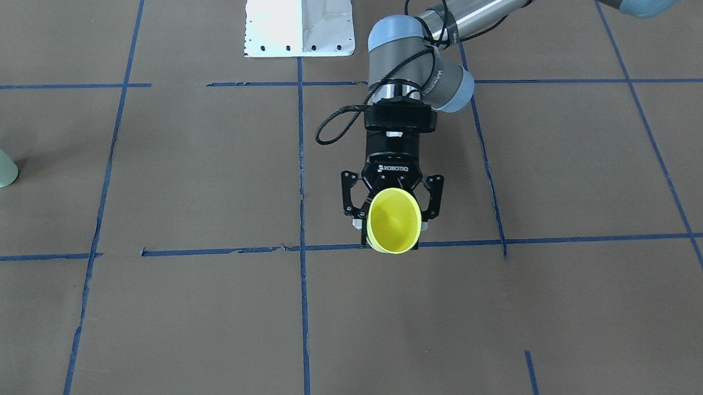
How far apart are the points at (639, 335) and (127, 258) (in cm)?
96.6
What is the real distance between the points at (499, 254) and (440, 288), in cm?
14.4
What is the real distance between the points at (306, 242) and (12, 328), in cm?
53.7
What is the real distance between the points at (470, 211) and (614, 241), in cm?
29.9
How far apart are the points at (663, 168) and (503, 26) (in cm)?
49.7
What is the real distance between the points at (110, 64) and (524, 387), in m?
1.10
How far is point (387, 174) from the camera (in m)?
0.58
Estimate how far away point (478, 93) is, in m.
1.01
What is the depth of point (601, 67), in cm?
106.4
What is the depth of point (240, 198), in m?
0.88
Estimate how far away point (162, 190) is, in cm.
87.5
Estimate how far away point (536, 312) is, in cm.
80.2
